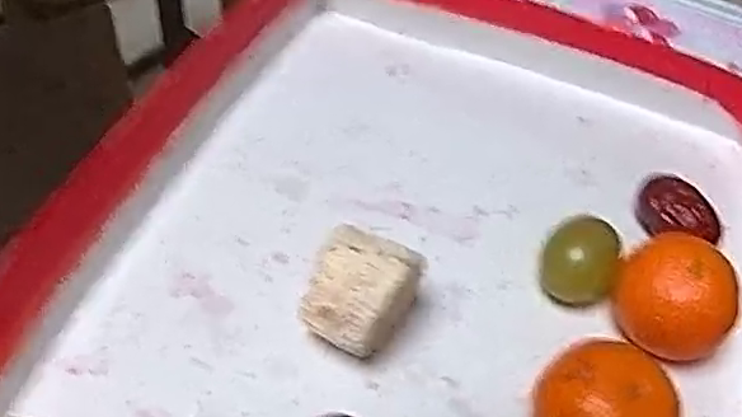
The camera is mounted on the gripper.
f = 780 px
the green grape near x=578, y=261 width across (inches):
1
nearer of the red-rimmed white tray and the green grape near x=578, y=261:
green grape
